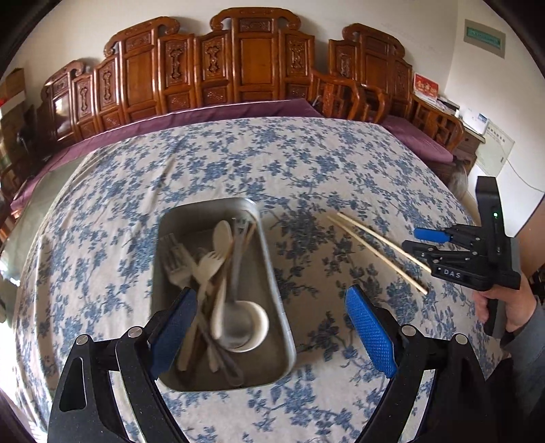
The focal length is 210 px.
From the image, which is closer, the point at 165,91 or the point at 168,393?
the point at 168,393

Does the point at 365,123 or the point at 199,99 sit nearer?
the point at 365,123

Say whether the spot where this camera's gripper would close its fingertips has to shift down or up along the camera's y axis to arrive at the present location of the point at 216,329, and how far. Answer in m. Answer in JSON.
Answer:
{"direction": "down", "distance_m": 0.057}

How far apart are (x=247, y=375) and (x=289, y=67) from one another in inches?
53.67

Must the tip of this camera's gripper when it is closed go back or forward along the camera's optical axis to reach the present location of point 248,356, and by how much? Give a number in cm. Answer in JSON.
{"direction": "forward", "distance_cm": 5.9}

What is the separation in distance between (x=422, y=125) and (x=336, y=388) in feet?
5.314

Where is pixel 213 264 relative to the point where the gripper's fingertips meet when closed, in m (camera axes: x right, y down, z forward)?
(-0.066, 0.001, 0.095)

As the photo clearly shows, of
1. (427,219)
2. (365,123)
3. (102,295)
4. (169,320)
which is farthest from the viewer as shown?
(365,123)

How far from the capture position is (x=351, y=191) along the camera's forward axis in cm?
36.4

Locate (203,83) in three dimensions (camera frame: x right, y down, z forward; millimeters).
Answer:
(-390, -847, 932)

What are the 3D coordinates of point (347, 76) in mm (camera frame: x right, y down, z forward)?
(481, -998, 1006)

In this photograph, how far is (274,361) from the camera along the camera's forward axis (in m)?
0.187

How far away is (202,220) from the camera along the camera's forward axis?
0.267 m

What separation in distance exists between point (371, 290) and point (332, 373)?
0.116 metres

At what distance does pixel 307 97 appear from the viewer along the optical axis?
1.075m

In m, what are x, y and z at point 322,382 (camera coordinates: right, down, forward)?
(0.052, 0.155, 0.171)

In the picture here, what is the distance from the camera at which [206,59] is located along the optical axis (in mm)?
846

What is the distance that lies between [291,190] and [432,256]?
0.244m

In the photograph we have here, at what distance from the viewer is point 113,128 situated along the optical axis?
36.96 inches

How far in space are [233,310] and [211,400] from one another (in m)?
0.103

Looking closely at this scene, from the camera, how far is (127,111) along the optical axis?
90.6 cm

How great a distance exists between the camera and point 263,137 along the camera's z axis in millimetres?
484

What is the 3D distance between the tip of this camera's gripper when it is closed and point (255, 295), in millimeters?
110

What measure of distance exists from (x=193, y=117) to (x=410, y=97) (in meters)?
1.509

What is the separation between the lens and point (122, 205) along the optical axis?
1.053 ft

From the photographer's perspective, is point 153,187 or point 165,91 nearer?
point 153,187

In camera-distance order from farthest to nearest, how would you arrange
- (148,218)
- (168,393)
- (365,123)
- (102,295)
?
(365,123)
(148,218)
(102,295)
(168,393)
